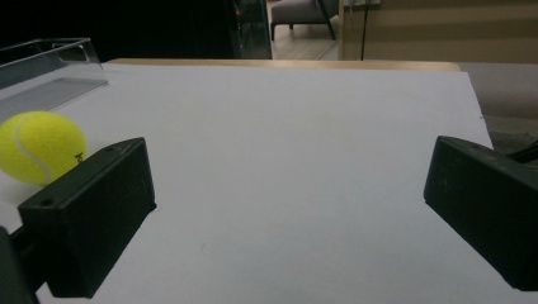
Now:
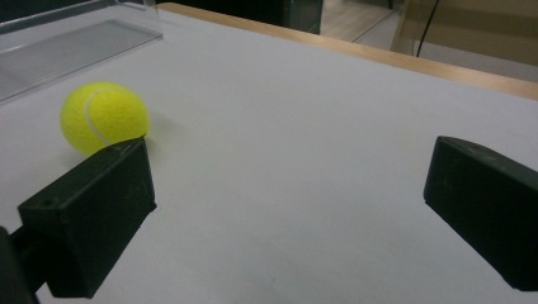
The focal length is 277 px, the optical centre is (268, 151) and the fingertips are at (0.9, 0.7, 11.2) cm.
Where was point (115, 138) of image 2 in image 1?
[48, 157]
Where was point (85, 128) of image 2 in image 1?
[16, 151]
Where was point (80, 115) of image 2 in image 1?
[9, 140]
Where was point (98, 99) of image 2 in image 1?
[27, 123]
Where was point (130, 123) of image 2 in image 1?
[62, 142]
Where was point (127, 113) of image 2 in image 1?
[58, 133]
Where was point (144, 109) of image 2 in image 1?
[77, 131]
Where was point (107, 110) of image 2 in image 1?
[36, 132]
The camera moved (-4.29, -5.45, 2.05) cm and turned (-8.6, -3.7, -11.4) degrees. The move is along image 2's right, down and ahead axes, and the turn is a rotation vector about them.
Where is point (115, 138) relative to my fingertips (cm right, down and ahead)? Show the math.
Match in image 1: (48, 157)
Lens distortion: small
With the camera's turn undone = (48, 157) rotated by (8.6, 3.7, 11.4) degrees = (79, 75)
Disparity in y = 75 - 138 = -63 px
Pixels from centre = 75 - 151 = -76 px
Depth = (focal length * move down - pixels from centre * move ahead) / disparity = (277 * (-5.45) - (-76) * 2.05) / (-63) = (-1509.65 - (-155.8)) / (-63) = -1353.85 / (-63) = 21.5 cm
Right of the camera = (x - centre x) * depth / focal length = (115 - 268) * 21.5 / 277 = -11.9 cm
Down from the camera = (y - centre y) * depth / focal length = (138 - 151) * 21.5 / 277 = -1.0 cm
From the fingertips = (right, down, depth) - fingertips = (-11.9, -1.0, 21.5) - (0.9, 0.7, 11.2) = (-12.8, -1.7, 10.3) cm
Would the fingertips close on that exact spot? no
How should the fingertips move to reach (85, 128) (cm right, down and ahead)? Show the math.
Match in image 1: (16, 151)
Lens distortion: small
With the camera's turn undone = (16, 151) rotated by (8.6, 3.7, 11.4) degrees = (50, 64)
Disparity in y = 64 - 128 = -64 px
Pixels from centre = 64 - 151 = -87 px
Depth = (focal length * move down - pixels from centre * move ahead) / disparity = (277 * (-5.45) - (-87) * 2.05) / (-64) = (-1509.65 - (-178.35)) / (-64) = -1331.3 / (-64) = 20.8 cm
Right of the camera ≈ -13.9 cm
Down from the camera ≈ -1.8 cm
From the fingertips = (right, down, depth) - fingertips = (-13.9, -1.8, 20.8) - (0.9, 0.7, 11.2) = (-14.8, -2.5, 9.6) cm
Would the fingertips close on that exact spot? no
